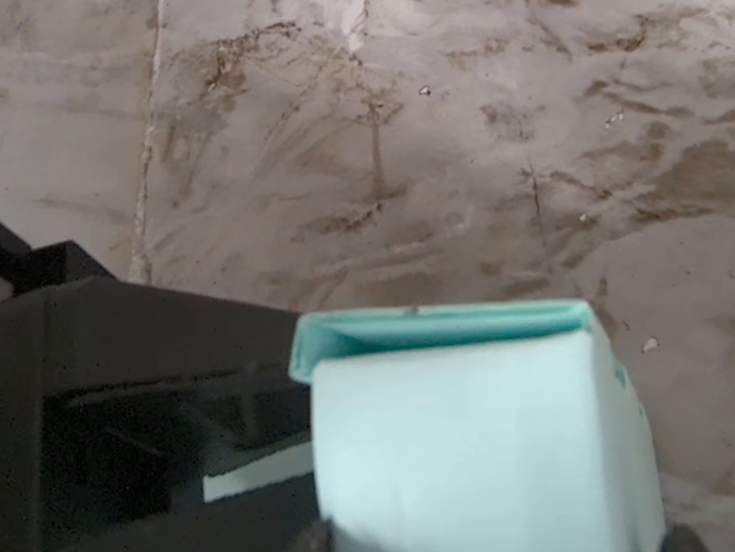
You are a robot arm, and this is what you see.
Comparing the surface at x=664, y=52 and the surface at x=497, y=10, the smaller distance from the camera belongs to the surface at x=664, y=52.
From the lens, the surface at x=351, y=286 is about 23.3 centimetres away.
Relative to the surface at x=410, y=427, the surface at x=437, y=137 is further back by 13.1 centimetres.
